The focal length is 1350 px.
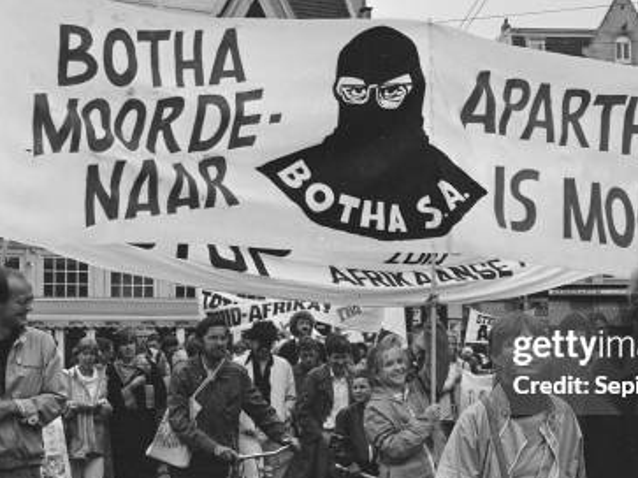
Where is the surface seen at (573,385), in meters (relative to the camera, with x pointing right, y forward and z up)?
(1.03, 5.38, -0.59)

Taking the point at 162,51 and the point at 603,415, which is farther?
the point at 162,51

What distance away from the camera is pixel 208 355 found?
28.7ft

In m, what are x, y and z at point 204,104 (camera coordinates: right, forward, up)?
(-0.55, 6.55, 0.65)

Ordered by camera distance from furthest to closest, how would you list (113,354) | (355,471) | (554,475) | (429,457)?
1. (113,354)
2. (355,471)
3. (429,457)
4. (554,475)

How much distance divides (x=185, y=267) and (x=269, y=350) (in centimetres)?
698

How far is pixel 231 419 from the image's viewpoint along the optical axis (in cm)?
878

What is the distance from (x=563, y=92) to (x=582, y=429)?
2215 mm

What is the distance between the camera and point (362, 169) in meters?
6.63

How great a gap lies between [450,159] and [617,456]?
197cm

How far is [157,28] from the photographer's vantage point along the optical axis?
21.6 ft

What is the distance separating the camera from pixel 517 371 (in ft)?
16.6

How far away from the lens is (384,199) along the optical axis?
21.8 feet

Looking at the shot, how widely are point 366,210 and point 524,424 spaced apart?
185 centimetres

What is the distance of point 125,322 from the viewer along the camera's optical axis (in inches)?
1448

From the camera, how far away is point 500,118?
6863mm

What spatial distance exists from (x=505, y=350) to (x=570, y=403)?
42 centimetres

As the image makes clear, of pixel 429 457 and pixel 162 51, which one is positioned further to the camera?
pixel 429 457

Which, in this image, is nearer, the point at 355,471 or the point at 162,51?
the point at 162,51

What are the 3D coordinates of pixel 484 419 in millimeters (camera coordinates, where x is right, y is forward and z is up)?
(620, 5033, -677)

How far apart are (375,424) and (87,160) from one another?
8.50 feet

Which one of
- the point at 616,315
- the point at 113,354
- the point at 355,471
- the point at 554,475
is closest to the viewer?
the point at 554,475

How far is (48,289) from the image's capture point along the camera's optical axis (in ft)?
119
